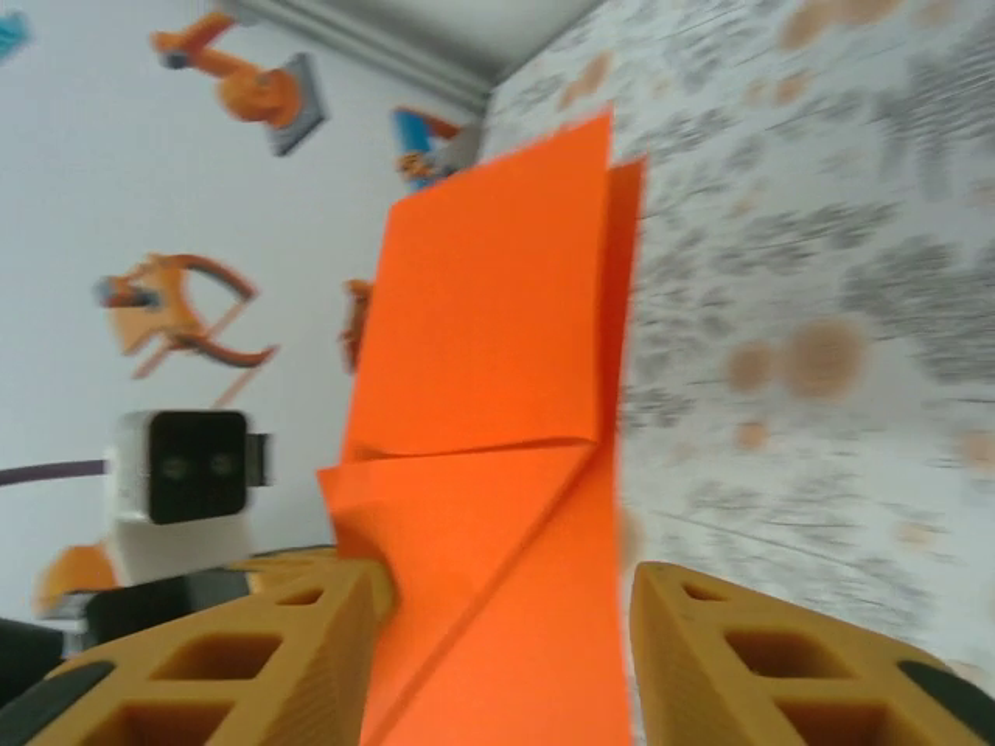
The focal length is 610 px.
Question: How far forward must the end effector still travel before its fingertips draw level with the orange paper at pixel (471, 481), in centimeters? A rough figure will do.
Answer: 7 centimeters

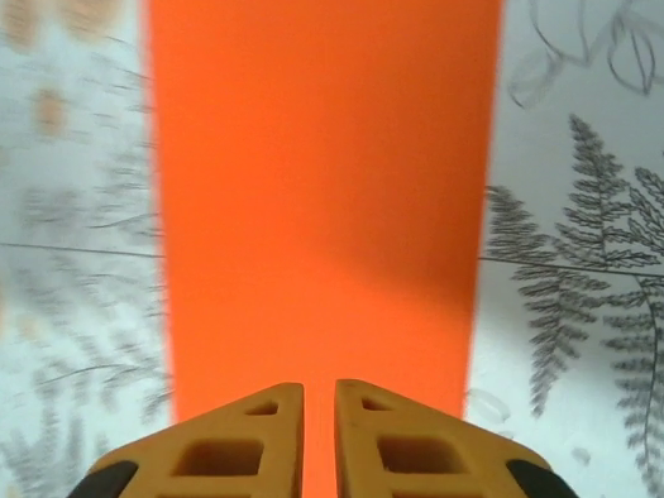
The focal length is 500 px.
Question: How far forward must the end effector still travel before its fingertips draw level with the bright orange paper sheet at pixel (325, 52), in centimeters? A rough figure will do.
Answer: 5 centimeters

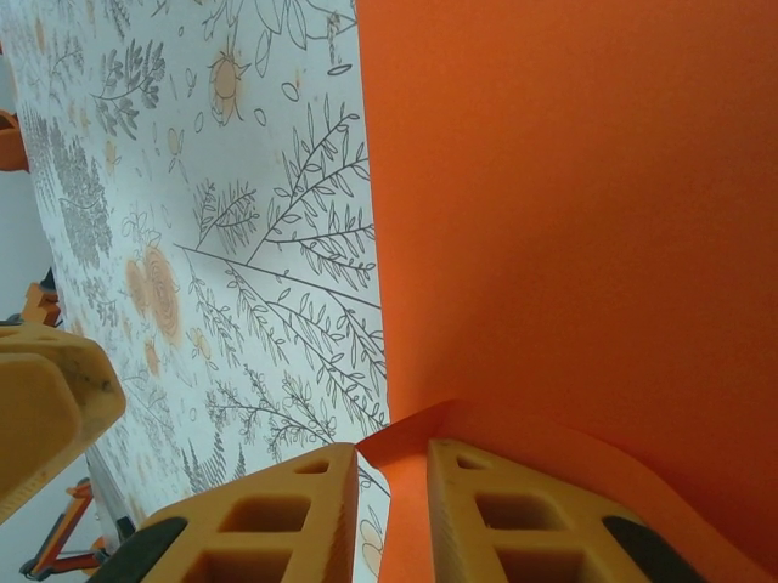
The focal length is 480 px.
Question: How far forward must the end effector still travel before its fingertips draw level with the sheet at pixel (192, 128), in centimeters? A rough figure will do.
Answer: 9 centimeters

